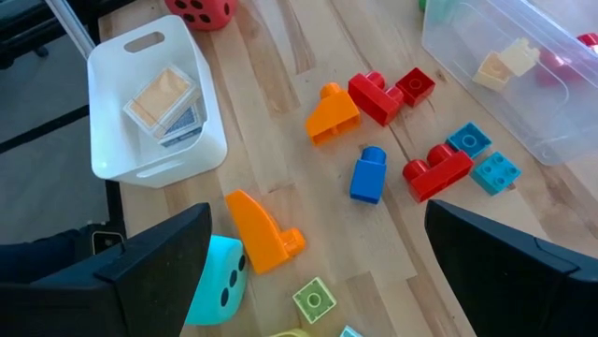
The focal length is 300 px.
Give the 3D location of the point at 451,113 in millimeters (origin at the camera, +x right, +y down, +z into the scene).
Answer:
(181, -64, 356)

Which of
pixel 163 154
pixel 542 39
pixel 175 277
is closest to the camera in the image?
pixel 175 277

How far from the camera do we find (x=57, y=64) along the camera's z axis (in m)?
1.756

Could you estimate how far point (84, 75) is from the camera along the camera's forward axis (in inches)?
66.00

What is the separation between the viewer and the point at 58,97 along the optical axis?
166.4 centimetres

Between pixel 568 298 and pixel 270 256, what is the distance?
0.279 m

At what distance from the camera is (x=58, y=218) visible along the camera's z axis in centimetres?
141.2

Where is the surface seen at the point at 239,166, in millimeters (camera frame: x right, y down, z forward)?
(-74, -3, 391)

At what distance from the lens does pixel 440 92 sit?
367 millimetres

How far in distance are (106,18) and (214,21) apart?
23.6 cm

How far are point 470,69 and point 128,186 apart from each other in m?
0.448

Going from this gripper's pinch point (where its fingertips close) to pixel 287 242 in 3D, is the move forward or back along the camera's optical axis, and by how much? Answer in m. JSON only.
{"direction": "forward", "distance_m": 0.214}

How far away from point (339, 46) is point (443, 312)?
0.340 meters

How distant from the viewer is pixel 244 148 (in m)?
0.397

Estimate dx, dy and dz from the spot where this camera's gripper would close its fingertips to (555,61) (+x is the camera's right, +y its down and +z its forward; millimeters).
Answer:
(180, -98, 114)

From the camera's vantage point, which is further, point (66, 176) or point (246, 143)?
point (66, 176)

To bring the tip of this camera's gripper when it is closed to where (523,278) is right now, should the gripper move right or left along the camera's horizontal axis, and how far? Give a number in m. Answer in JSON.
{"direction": "right", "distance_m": 0.040}

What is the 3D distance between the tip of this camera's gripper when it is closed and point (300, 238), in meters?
0.230

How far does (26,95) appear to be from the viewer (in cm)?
172.2

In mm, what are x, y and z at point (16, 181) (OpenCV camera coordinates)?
(-1438, 64, 1540)

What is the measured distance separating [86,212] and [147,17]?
1223 millimetres

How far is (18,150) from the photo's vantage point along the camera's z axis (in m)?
1.605

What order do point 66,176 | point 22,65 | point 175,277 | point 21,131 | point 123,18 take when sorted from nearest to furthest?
point 175,277 < point 123,18 < point 66,176 < point 21,131 < point 22,65

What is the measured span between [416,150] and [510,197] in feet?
0.347

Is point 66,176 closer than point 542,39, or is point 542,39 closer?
point 542,39

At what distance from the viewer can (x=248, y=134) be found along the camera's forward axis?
0.402 m

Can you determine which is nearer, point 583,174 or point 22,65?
point 583,174
